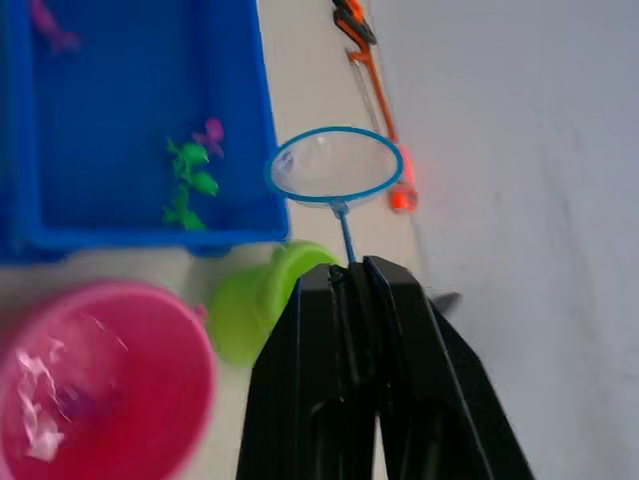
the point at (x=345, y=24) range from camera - 66 cm
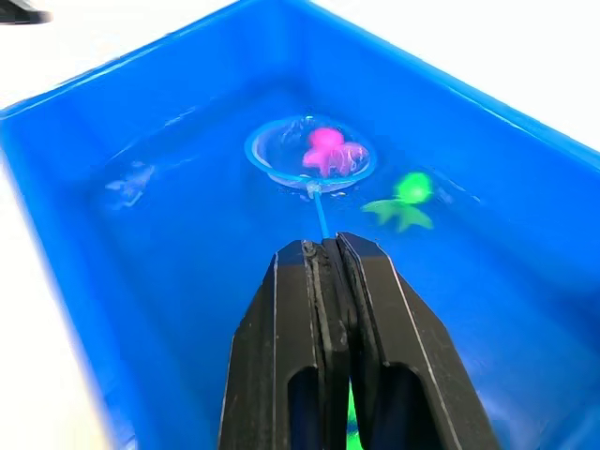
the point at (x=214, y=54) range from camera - 24 cm
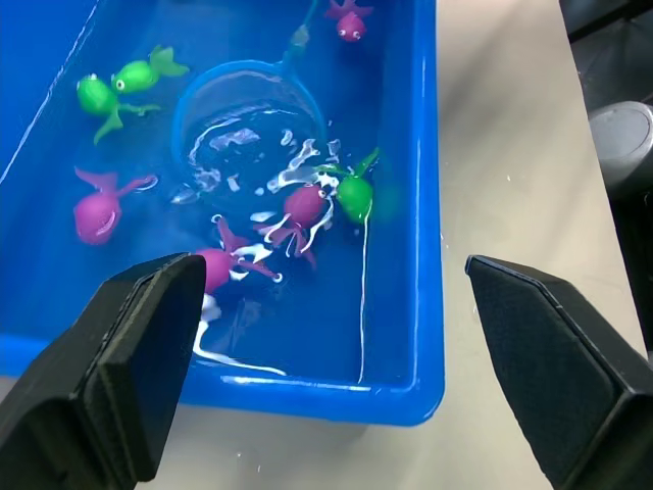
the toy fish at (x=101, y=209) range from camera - 16 cm
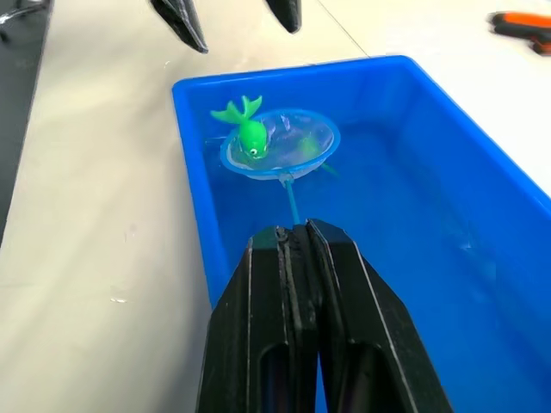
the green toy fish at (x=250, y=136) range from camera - 22 cm
